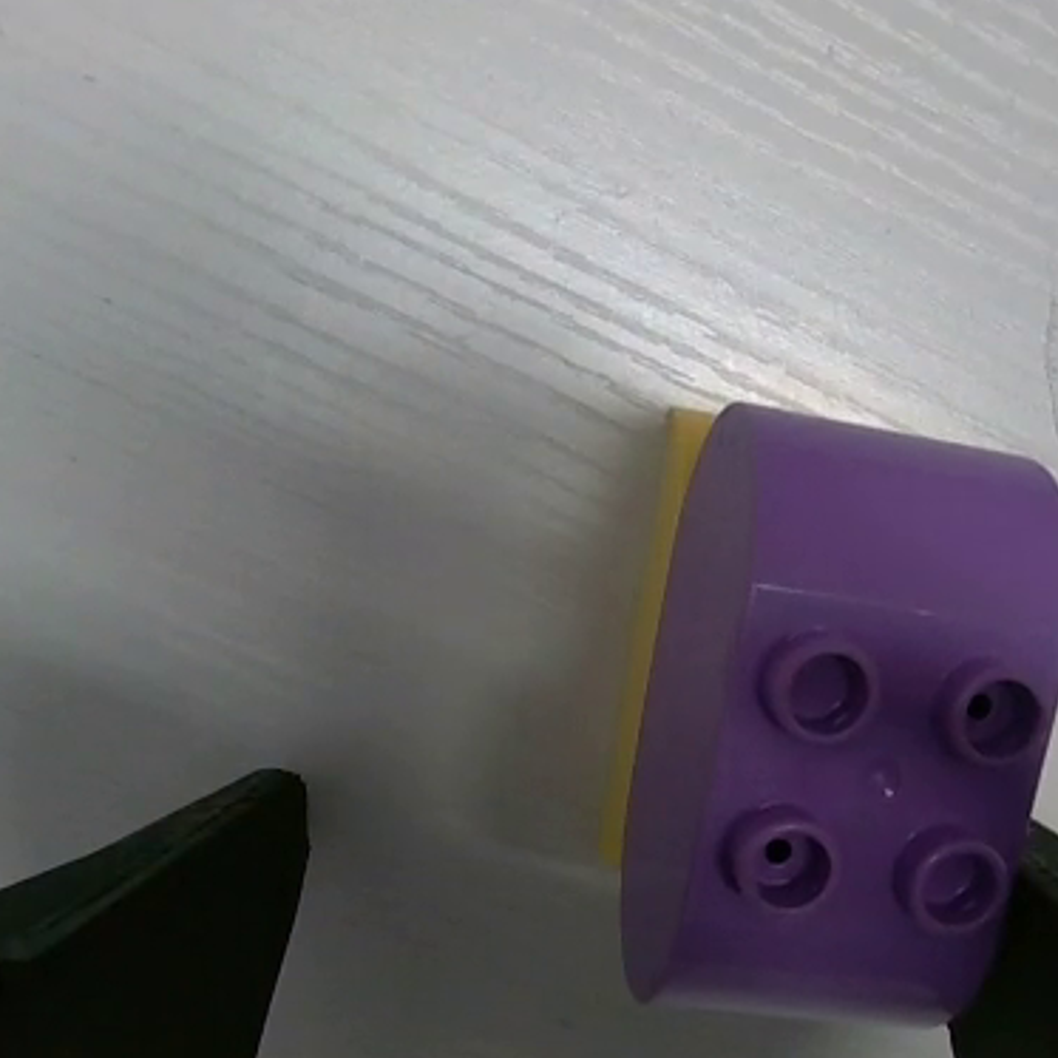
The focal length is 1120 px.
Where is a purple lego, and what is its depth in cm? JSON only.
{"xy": [872, 588], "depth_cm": 10.2}
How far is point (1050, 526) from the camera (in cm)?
10.8
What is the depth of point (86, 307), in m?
0.136
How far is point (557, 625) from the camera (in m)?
0.153
